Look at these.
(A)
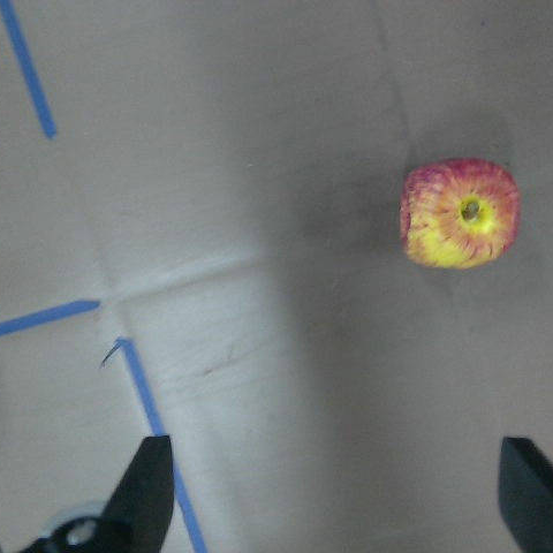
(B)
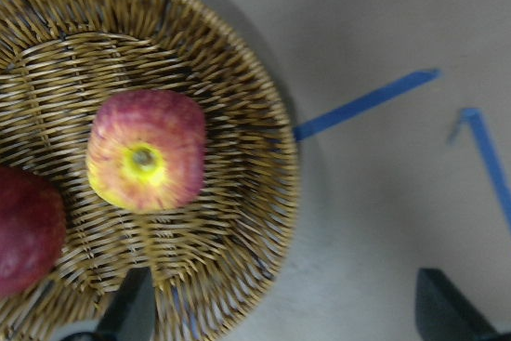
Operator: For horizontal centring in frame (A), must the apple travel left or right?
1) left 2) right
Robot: 1
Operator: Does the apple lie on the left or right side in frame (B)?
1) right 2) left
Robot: 2
